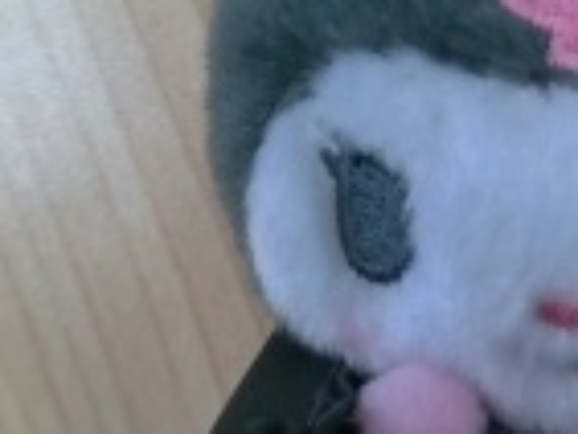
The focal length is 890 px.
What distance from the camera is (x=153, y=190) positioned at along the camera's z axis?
14.5 centimetres

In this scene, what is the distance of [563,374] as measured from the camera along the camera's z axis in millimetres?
68

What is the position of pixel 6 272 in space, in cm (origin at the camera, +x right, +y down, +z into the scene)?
(-4.2, 0.9, 15.2)

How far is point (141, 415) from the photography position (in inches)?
5.83

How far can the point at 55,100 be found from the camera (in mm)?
148

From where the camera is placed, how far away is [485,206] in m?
0.07

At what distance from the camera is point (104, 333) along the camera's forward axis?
14.9 centimetres

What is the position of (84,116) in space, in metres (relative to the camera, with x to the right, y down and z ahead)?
(-0.029, -0.015, 0.147)

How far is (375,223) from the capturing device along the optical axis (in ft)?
0.24

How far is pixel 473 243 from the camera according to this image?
0.226ft

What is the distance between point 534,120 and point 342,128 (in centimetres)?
1.5

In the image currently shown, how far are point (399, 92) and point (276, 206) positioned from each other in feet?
0.05

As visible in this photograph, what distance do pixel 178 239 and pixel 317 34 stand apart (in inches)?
3.05

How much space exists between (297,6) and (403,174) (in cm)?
1.5

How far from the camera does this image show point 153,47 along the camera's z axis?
0.14 metres

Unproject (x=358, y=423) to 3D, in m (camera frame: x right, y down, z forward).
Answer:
(0.006, 0.018, 0.077)

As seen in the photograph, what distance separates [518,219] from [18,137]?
101 millimetres
